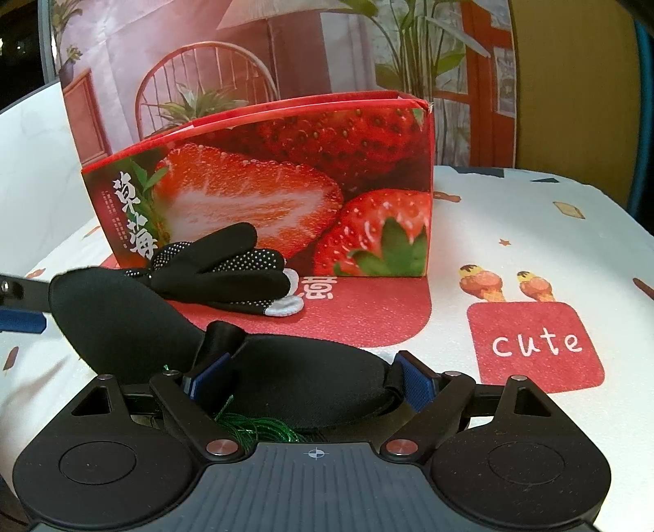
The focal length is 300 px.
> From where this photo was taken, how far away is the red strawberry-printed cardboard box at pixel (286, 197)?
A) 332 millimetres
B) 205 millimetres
B) 205 millimetres
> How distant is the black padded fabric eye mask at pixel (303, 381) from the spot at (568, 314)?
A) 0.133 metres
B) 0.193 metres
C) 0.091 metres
B) 0.193 metres
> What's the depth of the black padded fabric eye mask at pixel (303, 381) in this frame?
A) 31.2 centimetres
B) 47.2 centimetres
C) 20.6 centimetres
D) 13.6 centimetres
D) 13.6 centimetres
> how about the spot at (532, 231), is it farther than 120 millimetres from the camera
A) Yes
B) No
A) Yes
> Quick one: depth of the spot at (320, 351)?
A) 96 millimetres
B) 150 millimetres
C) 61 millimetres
B) 150 millimetres
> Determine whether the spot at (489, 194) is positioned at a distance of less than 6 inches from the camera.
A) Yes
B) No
B) No
